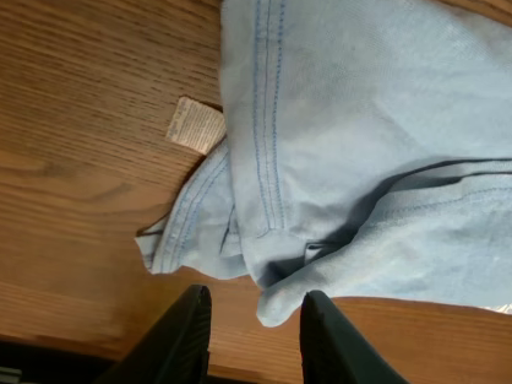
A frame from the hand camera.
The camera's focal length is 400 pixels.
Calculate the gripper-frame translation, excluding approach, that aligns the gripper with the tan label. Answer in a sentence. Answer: Pointing the fingers straight at the tan label calls for a shift of 3 cm left and 0 cm up.
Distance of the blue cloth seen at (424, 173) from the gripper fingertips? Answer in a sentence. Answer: The separation between the fingertips and the blue cloth measures 13 cm.
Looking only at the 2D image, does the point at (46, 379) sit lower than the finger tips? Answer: Yes.
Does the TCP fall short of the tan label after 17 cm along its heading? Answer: No
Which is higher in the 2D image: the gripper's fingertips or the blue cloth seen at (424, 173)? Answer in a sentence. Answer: In the 2D image, the blue cloth seen at (424, 173) appears higher than the gripper's fingertips.
